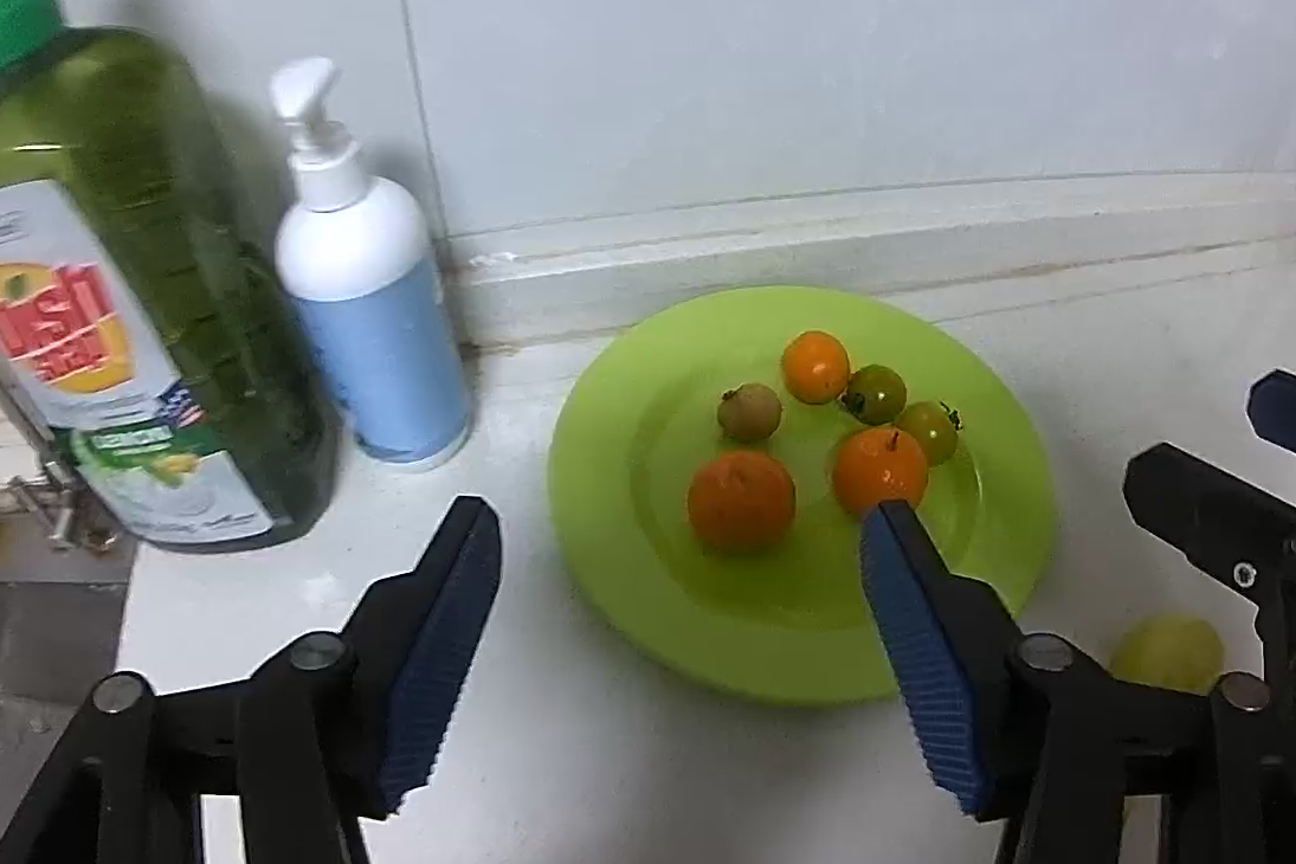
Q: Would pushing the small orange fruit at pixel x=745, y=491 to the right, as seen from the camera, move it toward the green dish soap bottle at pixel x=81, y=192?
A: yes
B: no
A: B: no
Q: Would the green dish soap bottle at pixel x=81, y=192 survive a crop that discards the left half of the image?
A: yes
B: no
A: B: no
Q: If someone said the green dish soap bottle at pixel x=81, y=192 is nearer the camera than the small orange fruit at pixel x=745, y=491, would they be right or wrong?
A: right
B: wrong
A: A: right
